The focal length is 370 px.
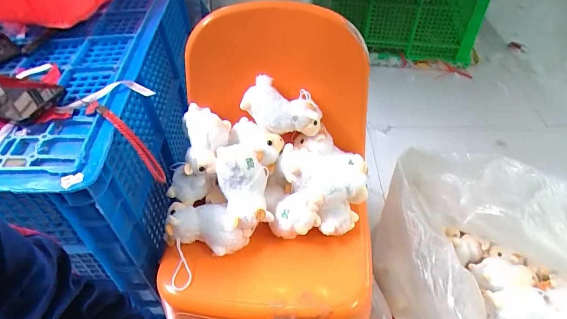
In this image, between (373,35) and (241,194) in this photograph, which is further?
(373,35)

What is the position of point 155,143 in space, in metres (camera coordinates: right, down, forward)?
(-0.220, -0.028, 0.634)

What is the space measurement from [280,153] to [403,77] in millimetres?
996

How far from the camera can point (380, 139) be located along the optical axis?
1249 millimetres

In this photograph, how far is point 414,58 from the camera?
57.10 inches

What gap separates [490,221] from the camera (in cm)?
67.2

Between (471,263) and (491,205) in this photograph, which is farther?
(471,263)

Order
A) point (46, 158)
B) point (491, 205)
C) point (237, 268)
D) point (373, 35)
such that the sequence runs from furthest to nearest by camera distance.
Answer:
point (373, 35) > point (491, 205) > point (237, 268) > point (46, 158)

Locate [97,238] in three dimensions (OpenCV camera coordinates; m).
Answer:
(-0.256, 0.109, 0.507)

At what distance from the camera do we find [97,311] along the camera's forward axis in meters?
0.299

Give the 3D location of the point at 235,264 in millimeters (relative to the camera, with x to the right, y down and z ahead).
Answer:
(-73, 161, 566)

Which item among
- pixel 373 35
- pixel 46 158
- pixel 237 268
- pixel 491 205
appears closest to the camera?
pixel 46 158

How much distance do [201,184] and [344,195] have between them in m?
0.221

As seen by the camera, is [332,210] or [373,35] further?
[373,35]

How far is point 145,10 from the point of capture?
0.670 meters

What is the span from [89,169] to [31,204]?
96 millimetres

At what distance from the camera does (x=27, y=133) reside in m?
0.458

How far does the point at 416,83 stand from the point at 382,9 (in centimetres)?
30.8

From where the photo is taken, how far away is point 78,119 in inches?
18.67

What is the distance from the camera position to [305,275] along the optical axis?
0.540 m

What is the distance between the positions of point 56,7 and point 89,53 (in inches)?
3.08

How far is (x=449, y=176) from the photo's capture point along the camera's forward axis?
771 mm

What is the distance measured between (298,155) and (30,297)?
406mm
